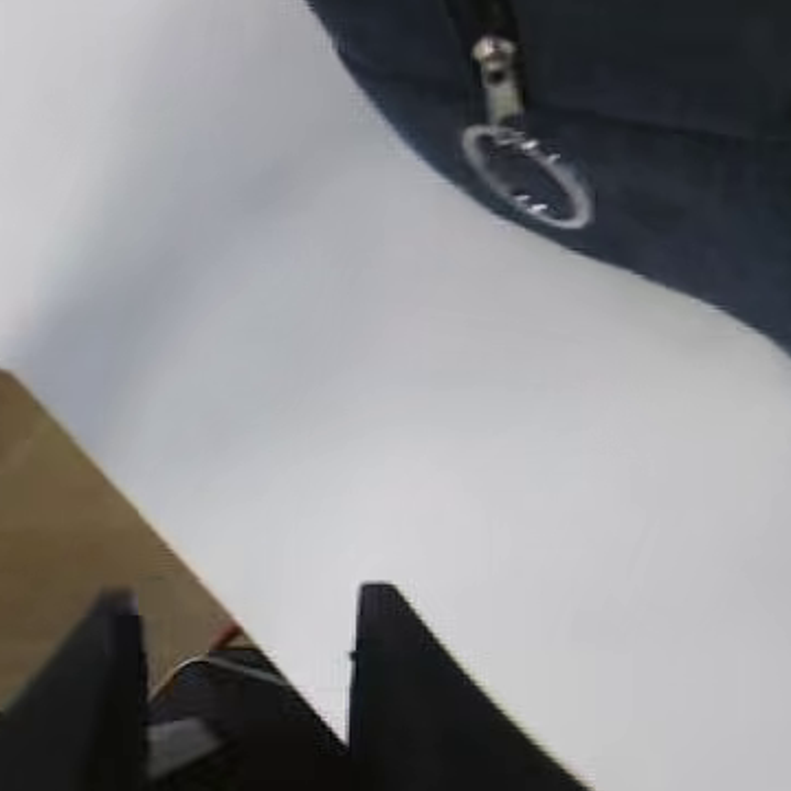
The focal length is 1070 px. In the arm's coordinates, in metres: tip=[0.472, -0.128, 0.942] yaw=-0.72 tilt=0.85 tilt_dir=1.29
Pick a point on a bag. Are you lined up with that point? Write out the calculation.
Bag: pixel (715, 121)
Going straight down, the gripper lands at: (532, 733)
Offset right in the image ≈ 0.060 m
Offset up in the image ≈ 0.095 m
Image right, in the arm's axes = (cos(yaw), sin(yaw)) = (cos(-0.72), sin(-0.72)) = (0.752, -0.659)
Image up, in the arm's axes = (-sin(yaw), cos(yaw)) = (0.659, 0.752)
Move = offset right * image right + offset up * image up = 0.060 * (0.752, -0.659) + 0.095 * (0.659, 0.752) = (0.108, 0.032) m
Target = tip + move = (0.472, -0.128) + (0.108, 0.032) = (0.580, -0.096) m
Length of the move = sqrt(0.108^2 + 0.032^2) = 0.113 m
Lined up (within 0.02 m)? 0.113 >= 0.02, so no
